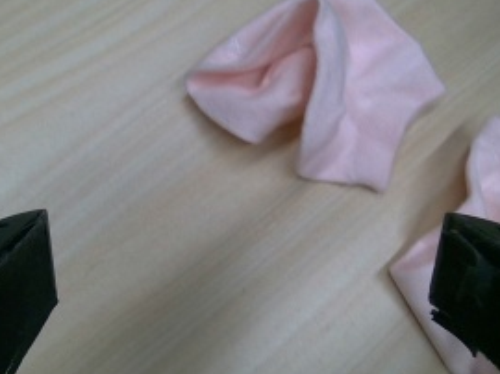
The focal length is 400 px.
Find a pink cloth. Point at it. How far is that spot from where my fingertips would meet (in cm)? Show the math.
Where the fingertips would meet: pixel (239, 232), depth ≈ 11.4 cm
Pink cloth: pixel (325, 62), depth ≈ 15.4 cm
Ahead = object depth - fingertip depth = 15.4 - 11.4 = 4.0 cm
Right of the fingertips ≈ 3.6 cm
Down from the fingertips ≈ -6.3 cm
Distance = √(ahead² + right² + down²) = √(4.0² + 3.6² + (-6.3)²) = 8.3 cm
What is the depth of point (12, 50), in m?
0.180
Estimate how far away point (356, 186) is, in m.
0.186
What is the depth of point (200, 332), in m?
0.162
